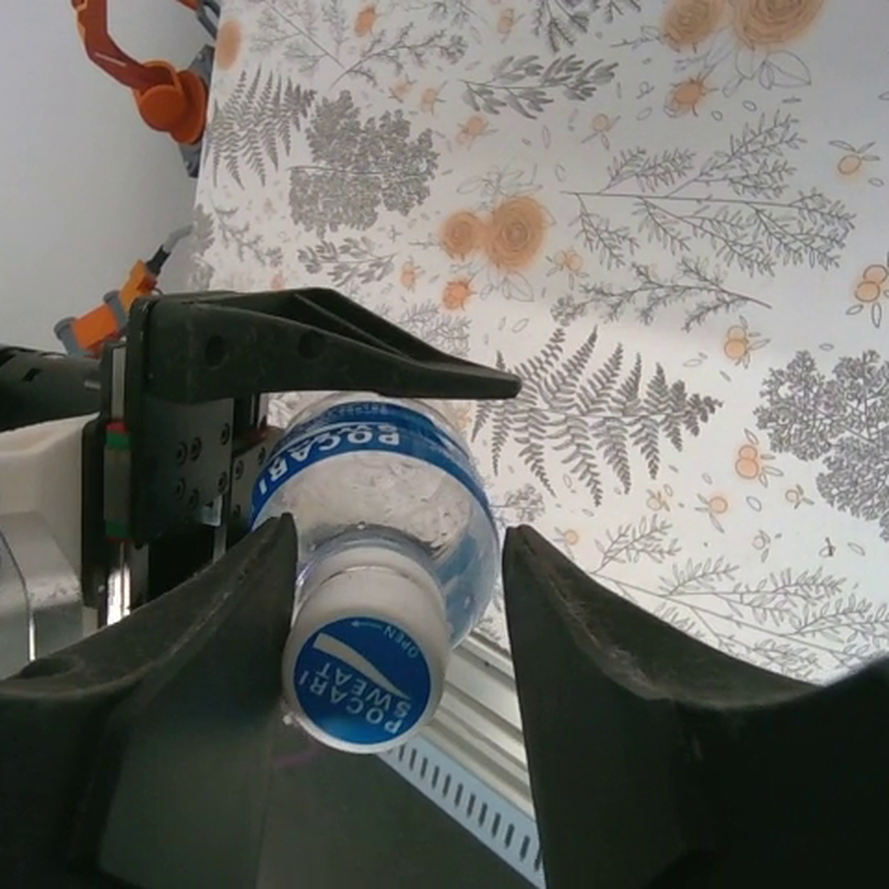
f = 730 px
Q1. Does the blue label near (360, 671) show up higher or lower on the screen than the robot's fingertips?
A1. lower

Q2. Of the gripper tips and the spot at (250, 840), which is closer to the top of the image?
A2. the gripper tips

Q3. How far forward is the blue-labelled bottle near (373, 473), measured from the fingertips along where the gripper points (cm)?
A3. 1.9 centimetres

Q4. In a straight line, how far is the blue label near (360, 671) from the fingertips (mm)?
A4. 32 millimetres

